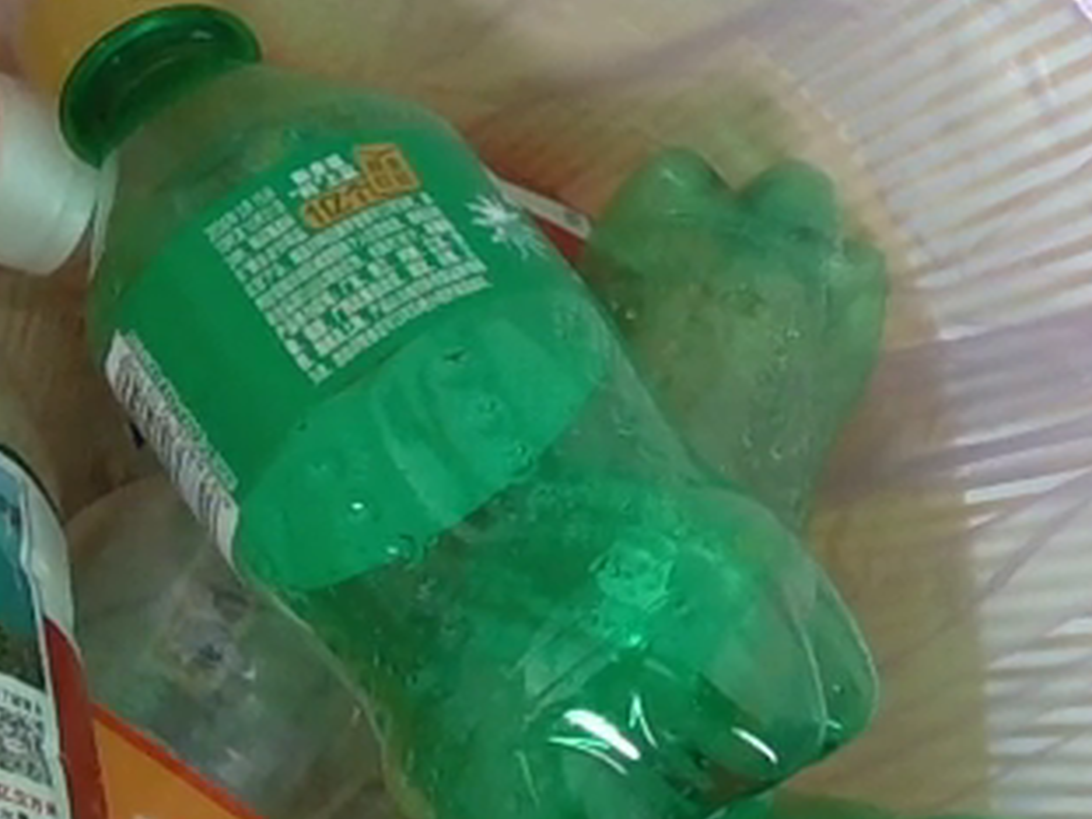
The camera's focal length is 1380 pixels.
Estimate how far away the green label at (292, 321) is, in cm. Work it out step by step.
True size ≈ 5.7 cm
Endpoints: (147, 438), (483, 169)
Size in the image = sqrt((483 - 147)^2 + (438 - 169)^2) = 430 px
Depth = focal length * true size / size in the image = 1380 * 5.7 / 430 = 18.3 cm
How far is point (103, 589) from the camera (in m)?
0.210
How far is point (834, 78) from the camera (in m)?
0.257
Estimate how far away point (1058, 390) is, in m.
0.255
